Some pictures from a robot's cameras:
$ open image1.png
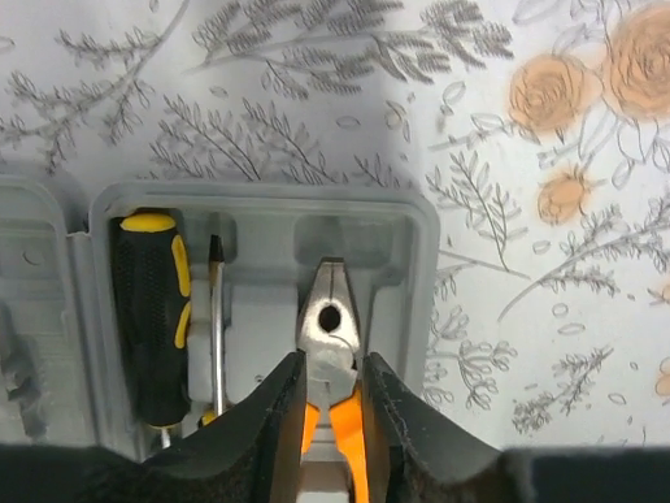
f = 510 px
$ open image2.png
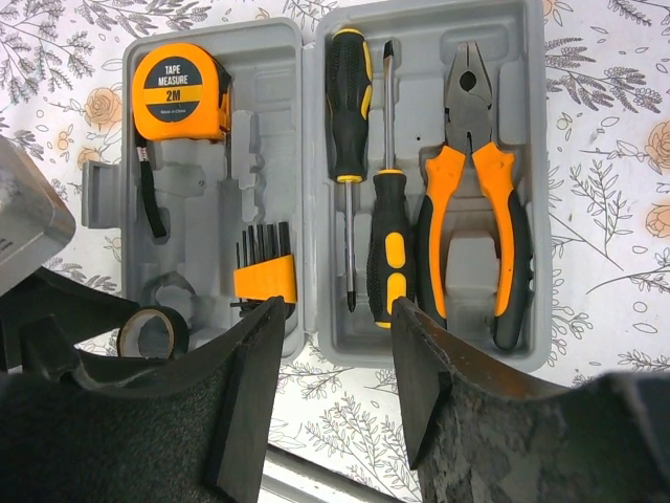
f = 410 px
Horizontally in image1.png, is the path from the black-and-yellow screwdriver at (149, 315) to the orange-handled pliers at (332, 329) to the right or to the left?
Right.

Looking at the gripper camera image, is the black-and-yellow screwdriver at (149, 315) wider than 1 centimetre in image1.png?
Yes.

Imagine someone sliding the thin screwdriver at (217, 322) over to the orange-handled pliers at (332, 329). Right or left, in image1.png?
Right.

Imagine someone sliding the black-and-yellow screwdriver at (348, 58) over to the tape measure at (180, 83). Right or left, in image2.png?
Left.

